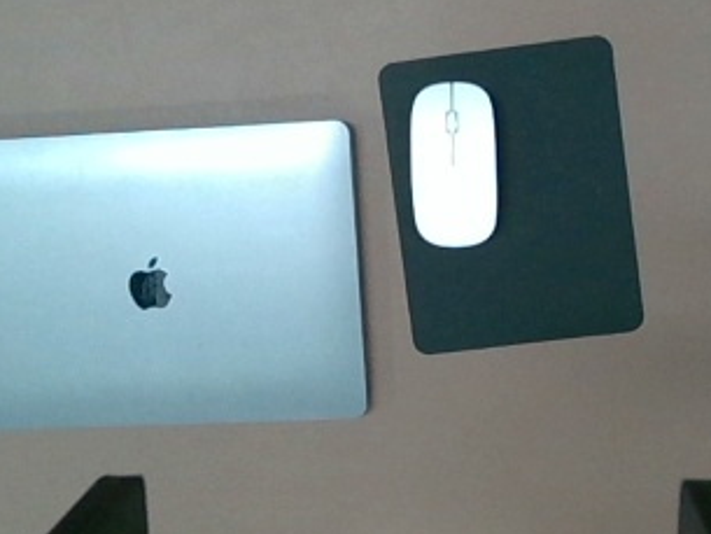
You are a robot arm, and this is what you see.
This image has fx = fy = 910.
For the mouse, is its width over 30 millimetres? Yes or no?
yes

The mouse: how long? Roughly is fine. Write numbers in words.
one hundred fifteen millimetres

